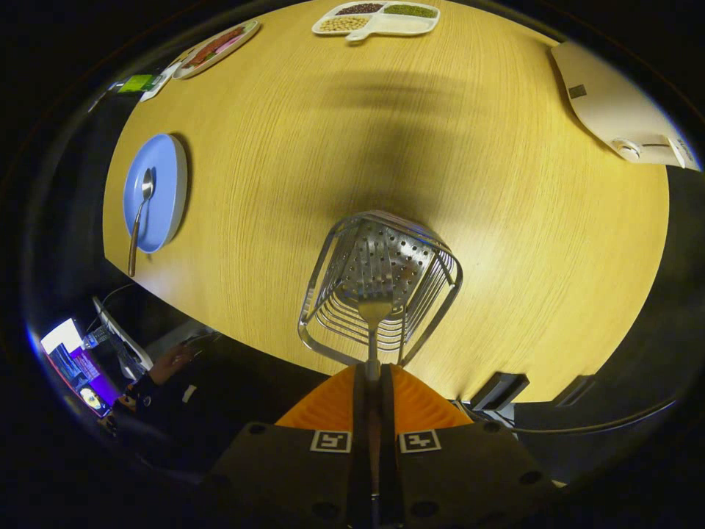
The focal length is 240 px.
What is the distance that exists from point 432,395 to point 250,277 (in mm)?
250

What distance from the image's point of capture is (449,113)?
0.532 feet

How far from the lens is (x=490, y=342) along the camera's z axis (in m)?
0.216

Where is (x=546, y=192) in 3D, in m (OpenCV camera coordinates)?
(0.171, -0.078, 0.156)

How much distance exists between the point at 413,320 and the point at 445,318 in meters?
0.033

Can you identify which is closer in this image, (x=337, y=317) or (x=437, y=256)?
(x=437, y=256)

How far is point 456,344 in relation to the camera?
228 mm

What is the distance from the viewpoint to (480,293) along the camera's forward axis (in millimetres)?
205

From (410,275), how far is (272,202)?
165 millimetres

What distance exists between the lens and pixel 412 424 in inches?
2.77

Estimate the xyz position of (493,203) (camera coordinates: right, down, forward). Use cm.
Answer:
(12.1, -6.2, 17.7)

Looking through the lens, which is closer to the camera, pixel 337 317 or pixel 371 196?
pixel 371 196

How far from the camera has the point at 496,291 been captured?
0.653 ft

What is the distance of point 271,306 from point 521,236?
28.6 cm

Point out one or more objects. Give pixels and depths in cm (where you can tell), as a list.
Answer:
- tabletop (487, 183): 17.4 cm
- blue plate (167, 199)
- lit screen (72, 356)
- wire cutlery holder (407, 261)
- white divided tray (407, 24)
- oval dish (218, 48)

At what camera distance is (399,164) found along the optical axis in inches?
7.57

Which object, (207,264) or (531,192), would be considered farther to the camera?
(207,264)

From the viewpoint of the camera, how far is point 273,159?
22.4cm
